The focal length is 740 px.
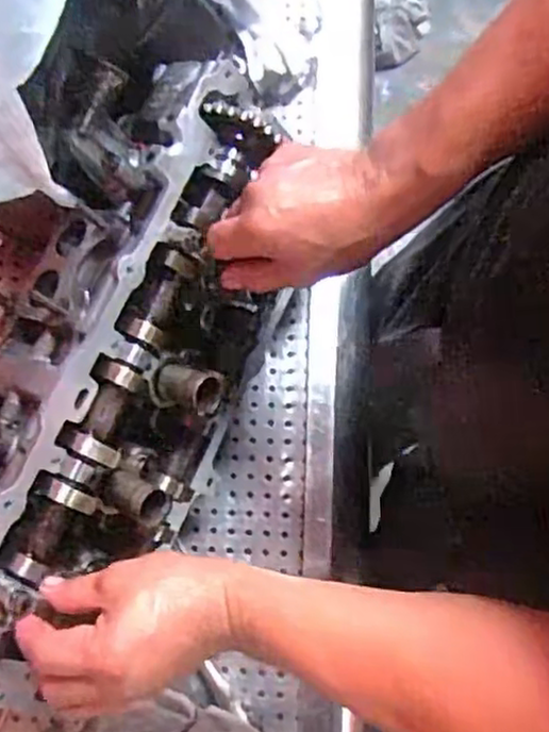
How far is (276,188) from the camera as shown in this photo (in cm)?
44.8

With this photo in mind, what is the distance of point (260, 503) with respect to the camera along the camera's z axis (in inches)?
25.85

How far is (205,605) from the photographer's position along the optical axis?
40.8 cm

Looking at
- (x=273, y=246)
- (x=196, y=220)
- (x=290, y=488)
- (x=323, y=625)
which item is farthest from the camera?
(x=290, y=488)

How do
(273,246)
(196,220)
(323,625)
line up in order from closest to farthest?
1. (323,625)
2. (273,246)
3. (196,220)

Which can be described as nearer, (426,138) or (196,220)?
(426,138)

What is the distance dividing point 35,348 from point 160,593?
20.0cm

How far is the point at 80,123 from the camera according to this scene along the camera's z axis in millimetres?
490

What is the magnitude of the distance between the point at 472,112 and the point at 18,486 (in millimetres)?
343

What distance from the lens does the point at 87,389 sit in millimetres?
476

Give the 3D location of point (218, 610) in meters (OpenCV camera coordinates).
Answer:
(-0.032, 0.135, 0.406)

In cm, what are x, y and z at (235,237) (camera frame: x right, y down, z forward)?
(-2.5, -8.1, 46.4)

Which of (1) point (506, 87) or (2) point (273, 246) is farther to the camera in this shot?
(2) point (273, 246)

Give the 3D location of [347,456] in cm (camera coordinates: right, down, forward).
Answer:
(6.7, 8.6, 70.6)

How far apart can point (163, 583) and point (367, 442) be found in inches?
12.90

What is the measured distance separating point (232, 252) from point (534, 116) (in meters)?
0.188

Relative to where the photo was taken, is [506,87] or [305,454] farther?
[305,454]

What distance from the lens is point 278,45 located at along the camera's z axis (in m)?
0.709

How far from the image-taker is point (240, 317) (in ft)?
1.899

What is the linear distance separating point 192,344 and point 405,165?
220 millimetres

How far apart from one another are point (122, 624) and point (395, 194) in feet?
0.944

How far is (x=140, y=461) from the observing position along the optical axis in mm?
550

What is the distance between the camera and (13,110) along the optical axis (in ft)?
1.350
